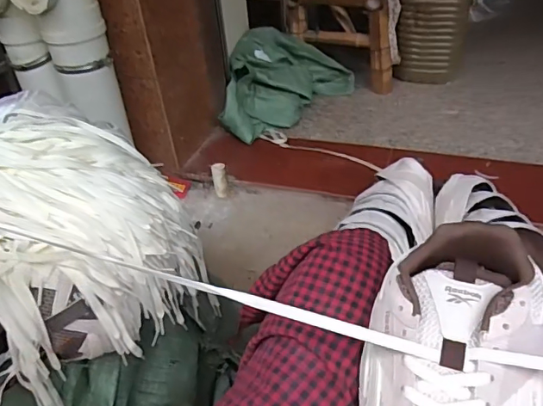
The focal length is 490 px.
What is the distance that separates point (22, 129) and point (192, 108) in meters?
0.66

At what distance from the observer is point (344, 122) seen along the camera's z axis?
4.274 feet

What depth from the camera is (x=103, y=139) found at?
1.882 ft

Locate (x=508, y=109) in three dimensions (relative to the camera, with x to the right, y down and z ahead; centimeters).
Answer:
(60.4, -23.9, 126.1)

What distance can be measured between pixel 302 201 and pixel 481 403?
0.81 meters

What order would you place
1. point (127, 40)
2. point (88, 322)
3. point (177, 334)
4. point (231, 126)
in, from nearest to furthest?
point (88, 322) → point (177, 334) → point (127, 40) → point (231, 126)

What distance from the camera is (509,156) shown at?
44.41 inches

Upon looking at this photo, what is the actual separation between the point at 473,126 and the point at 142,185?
3.112 ft

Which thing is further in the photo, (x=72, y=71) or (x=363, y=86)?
(x=363, y=86)

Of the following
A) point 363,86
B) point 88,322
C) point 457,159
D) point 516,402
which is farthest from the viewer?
point 363,86

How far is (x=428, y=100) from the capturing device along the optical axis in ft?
4.39

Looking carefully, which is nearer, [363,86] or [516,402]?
[516,402]

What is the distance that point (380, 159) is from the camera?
1.16 meters

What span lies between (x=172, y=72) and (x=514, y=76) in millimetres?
944

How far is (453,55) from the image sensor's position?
4.512 feet

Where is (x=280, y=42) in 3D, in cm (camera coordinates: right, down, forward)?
(2.7, -47.4, 145.8)

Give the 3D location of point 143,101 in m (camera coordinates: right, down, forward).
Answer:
(-0.284, -0.225, 1.095)

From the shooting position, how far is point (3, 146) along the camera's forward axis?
1.760 feet

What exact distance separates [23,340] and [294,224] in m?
0.70

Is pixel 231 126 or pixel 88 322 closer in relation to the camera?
pixel 88 322

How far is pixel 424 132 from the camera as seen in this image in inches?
48.37

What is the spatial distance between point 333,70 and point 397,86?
0.19 m

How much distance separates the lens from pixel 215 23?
117.3 cm
